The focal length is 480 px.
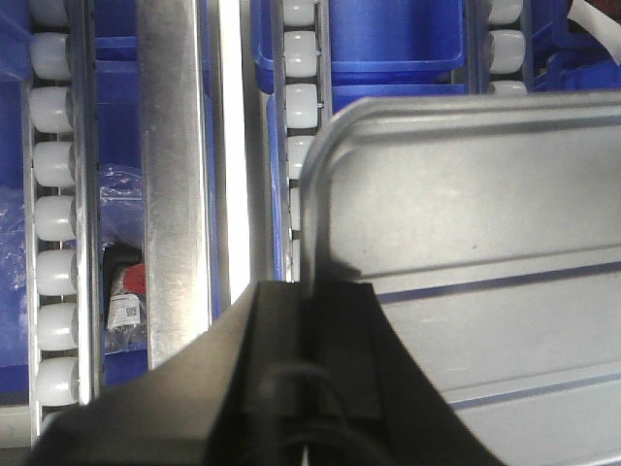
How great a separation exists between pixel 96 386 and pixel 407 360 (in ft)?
0.923

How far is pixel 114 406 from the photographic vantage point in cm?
6.6

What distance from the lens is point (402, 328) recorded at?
5.65 inches

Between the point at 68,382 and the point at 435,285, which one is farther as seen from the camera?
the point at 68,382

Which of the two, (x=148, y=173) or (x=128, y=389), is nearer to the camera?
(x=128, y=389)

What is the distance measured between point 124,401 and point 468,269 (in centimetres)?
10.6

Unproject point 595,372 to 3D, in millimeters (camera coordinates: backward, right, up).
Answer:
(-165, 101, -55)

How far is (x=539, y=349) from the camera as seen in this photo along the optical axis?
158mm

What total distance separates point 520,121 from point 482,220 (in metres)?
0.029

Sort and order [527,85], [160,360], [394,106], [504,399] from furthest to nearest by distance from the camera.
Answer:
[527,85] → [160,360] → [504,399] → [394,106]

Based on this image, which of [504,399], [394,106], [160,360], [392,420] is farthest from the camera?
[160,360]

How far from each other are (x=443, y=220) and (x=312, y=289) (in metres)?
0.047

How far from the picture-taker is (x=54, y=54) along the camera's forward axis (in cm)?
32.9

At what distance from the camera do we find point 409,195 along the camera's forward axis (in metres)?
0.132

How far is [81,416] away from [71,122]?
305 mm

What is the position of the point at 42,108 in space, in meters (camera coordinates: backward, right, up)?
(-0.327, -0.173, 0.069)

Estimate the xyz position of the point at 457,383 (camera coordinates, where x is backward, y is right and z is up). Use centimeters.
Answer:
(-15.2, 4.9, -5.4)

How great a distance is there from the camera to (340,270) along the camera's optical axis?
0.130 metres

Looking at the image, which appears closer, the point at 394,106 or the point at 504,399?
the point at 394,106

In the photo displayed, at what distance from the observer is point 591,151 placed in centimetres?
14.1

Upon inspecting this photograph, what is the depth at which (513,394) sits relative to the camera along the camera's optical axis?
15.8cm

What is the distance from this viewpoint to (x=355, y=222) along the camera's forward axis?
0.129 m
